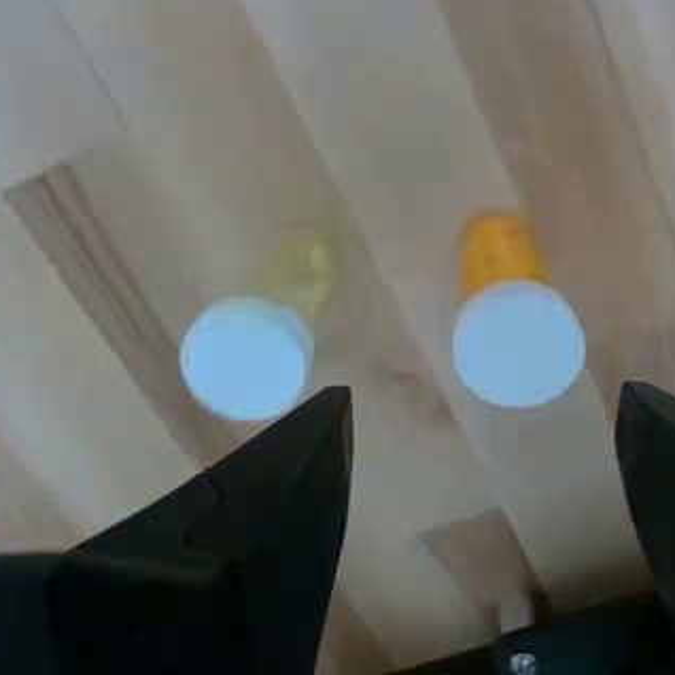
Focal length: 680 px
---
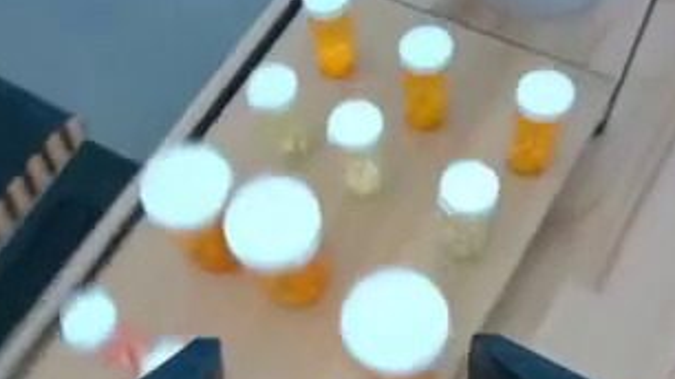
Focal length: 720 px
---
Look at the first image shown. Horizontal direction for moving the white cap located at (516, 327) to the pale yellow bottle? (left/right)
left

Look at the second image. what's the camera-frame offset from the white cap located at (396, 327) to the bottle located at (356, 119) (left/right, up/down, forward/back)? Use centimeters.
1.1 left / 9.4 up / 4.6 forward

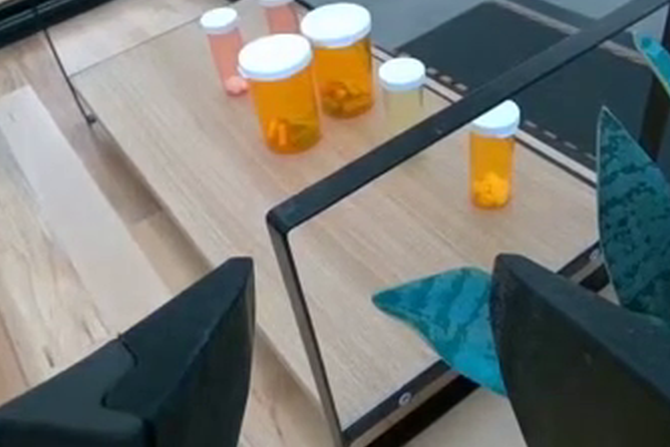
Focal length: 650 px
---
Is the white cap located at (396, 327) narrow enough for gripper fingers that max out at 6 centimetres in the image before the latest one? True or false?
true

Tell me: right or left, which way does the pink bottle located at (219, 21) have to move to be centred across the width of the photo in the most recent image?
right

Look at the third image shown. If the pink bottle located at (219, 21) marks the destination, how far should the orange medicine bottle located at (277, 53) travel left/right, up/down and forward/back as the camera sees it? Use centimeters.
4.4 left / 3.3 up / 5.7 forward

